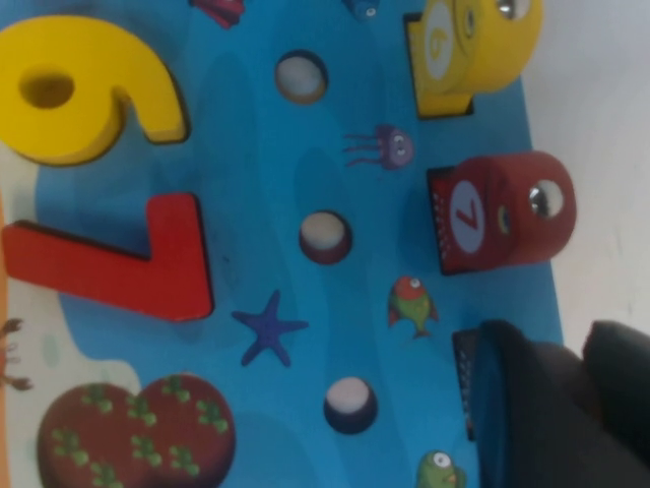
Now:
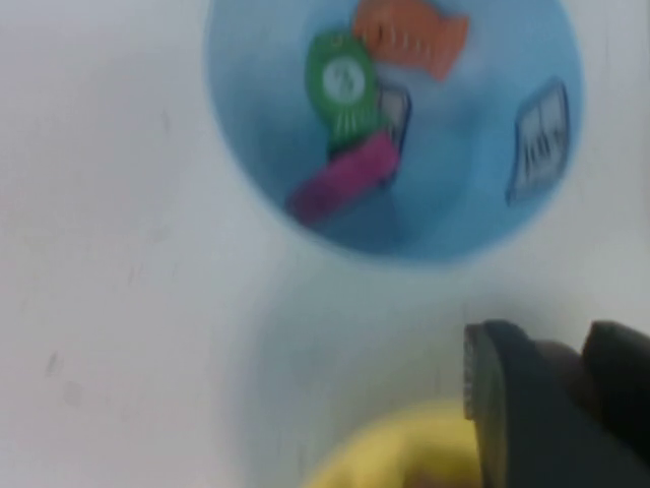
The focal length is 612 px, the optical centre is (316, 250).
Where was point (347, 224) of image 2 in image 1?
out of view
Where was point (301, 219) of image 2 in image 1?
out of view
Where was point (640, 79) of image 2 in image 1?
out of view
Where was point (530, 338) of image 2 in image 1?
on the gripper
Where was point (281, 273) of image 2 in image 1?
out of view
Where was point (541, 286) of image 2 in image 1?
out of view
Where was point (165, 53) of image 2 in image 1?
out of view
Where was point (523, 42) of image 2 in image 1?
out of view
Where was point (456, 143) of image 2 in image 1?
out of view
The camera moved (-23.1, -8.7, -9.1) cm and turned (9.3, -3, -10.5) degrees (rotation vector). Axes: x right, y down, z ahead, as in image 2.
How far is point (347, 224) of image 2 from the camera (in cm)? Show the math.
In image 1: out of view, so can't triangulate
Estimated depth ≈ 23.7 cm
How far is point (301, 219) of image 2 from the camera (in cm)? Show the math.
In image 1: out of view, so can't triangulate
Estimated depth ≈ 22.2 cm
